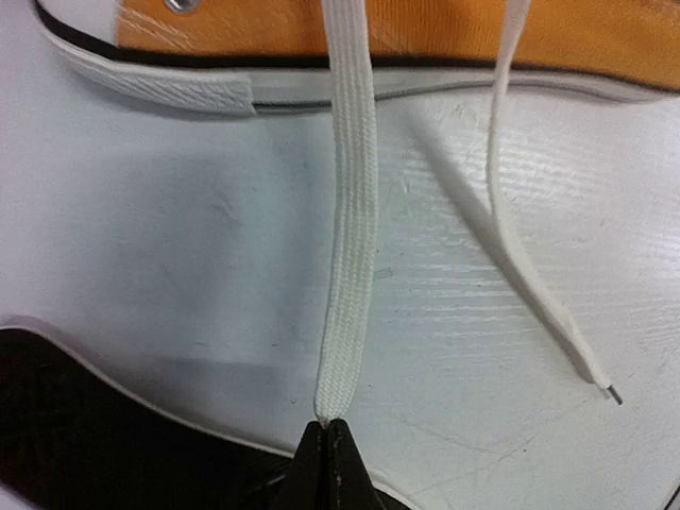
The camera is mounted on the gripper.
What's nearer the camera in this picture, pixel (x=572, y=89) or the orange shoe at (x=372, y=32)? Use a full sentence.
Comparing how far pixel (x=572, y=89) and the orange shoe at (x=372, y=32) are from the camera, the nearer is the orange shoe at (x=372, y=32).
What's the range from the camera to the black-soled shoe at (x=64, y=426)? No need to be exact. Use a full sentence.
The black-soled shoe at (x=64, y=426) lies at roughly 0.09 m from the camera.
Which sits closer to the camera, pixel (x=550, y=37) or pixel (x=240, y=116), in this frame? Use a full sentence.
Depth-wise, of pixel (x=550, y=37) and pixel (x=240, y=116), the nearer is pixel (x=550, y=37).
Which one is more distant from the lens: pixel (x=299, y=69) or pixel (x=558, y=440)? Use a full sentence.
For pixel (x=299, y=69) versus pixel (x=558, y=440), the deeper object is pixel (x=558, y=440).
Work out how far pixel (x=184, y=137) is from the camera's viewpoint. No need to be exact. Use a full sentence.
The estimated depth of pixel (x=184, y=137) from the camera is 0.11 m.
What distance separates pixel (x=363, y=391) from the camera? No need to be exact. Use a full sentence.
Measured from the camera, pixel (x=363, y=391) is 0.13 m away.
